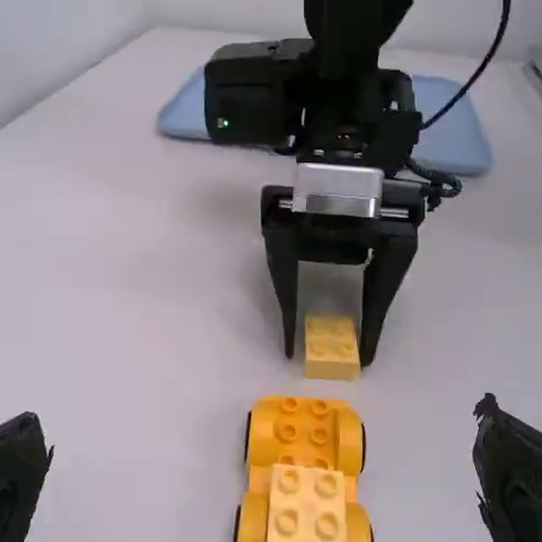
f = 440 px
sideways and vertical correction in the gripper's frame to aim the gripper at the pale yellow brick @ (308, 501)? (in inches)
Right: 0.8 in / down: 3.7 in
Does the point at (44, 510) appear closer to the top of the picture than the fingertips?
No
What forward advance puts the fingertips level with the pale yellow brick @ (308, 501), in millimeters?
Approx. 53 mm
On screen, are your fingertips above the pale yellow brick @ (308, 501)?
Yes
